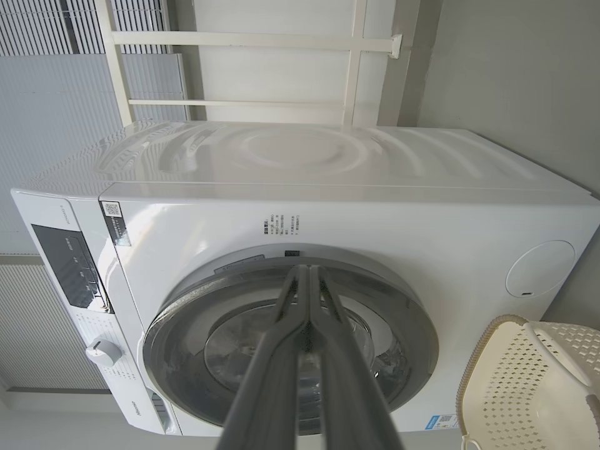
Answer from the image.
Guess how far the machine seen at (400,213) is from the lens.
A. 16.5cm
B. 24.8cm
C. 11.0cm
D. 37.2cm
D
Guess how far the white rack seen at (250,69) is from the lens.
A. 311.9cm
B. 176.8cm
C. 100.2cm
C
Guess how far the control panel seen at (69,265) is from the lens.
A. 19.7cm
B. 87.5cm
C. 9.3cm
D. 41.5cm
D
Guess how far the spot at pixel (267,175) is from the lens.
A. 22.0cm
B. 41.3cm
B
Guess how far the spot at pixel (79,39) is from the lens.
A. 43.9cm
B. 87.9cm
B
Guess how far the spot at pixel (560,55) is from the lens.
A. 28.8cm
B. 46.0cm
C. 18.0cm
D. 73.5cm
B
